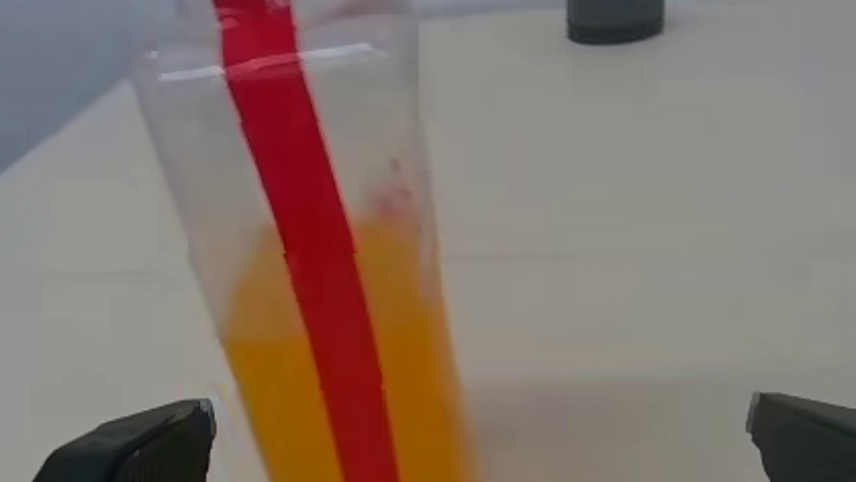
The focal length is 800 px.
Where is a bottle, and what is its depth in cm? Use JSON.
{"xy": [276, 84], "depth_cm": 11.9}
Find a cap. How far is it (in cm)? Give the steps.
Location: (615, 3)
Endpoints: (568, 5), (664, 5)
Size in pixels = 664 − 568 = 96 px
Real size ≈ 5.6 cm
Distance from the camera = focal length × real size / size in pixels = 800 × 5.6 / 96 = 46.7 cm
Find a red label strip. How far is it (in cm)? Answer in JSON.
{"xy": [252, 5], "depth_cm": 11.9}
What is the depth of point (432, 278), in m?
0.14
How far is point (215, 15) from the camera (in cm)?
12.0
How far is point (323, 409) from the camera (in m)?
0.15
